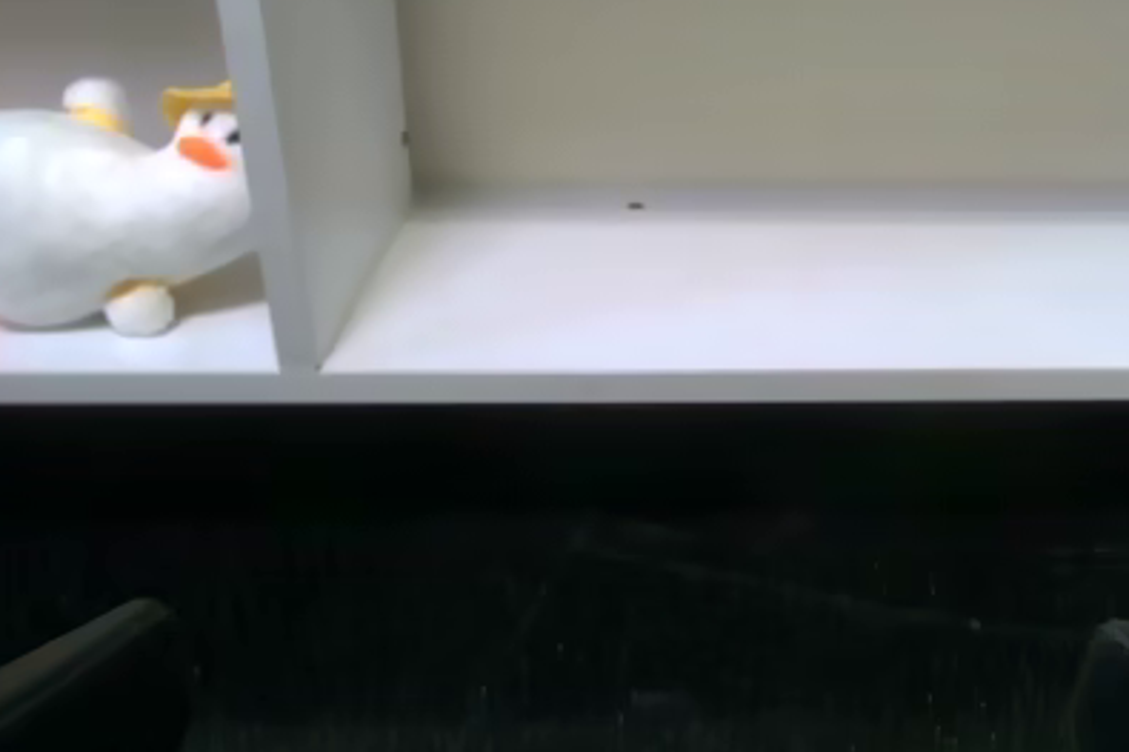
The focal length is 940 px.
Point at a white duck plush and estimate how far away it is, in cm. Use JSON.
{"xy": [87, 218], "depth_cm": 31.4}
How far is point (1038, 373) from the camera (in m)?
0.32
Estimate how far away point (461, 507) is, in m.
0.39
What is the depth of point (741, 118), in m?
0.47
